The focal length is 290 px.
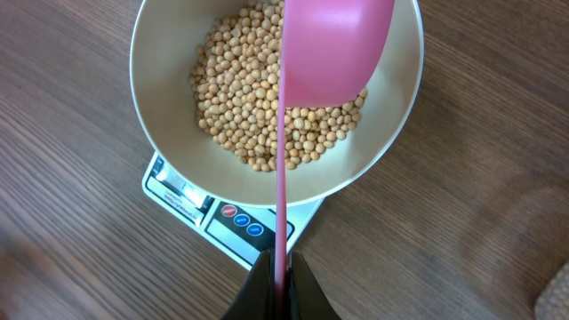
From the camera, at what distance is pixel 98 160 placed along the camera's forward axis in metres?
0.30

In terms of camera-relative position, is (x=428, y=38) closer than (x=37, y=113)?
Yes

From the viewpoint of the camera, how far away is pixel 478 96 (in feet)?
0.76

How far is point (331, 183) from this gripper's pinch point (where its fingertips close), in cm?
7.8

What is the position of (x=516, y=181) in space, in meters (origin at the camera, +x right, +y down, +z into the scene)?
(0.188, 0.018, 0.228)

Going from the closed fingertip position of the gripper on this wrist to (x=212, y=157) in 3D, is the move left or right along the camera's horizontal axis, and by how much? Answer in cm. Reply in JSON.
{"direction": "left", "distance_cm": 4.9}

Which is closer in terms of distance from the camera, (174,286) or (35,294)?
(174,286)

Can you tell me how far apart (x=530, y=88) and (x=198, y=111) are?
260 millimetres

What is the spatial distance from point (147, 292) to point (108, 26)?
279 mm

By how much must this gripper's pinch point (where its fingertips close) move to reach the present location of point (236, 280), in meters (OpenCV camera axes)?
(-0.042, 0.081, 0.180)

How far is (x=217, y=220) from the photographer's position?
10.20 inches

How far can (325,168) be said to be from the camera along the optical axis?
0.639 ft

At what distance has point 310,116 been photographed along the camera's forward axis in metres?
0.20

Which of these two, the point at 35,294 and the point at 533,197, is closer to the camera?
the point at 533,197

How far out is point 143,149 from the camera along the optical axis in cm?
29.1

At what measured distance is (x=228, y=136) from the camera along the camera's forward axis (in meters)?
0.21

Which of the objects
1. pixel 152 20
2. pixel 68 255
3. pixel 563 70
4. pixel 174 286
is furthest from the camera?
pixel 68 255

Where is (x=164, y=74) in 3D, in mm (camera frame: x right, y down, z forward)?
(-81, -59, 199)

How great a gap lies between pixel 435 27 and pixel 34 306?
1.631ft

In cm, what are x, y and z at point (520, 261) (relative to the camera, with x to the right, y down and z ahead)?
(19.2, 8.2, 22.9)

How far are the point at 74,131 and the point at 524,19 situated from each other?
430 millimetres

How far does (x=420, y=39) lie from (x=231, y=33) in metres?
0.13

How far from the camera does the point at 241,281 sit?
274mm

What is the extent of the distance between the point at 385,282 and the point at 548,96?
198 millimetres

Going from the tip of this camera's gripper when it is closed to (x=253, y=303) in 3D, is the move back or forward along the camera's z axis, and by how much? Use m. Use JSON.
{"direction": "back", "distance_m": 0.034}

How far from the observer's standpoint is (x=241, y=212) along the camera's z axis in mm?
252

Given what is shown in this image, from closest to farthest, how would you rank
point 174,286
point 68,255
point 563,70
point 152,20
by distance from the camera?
point 152,20
point 563,70
point 174,286
point 68,255
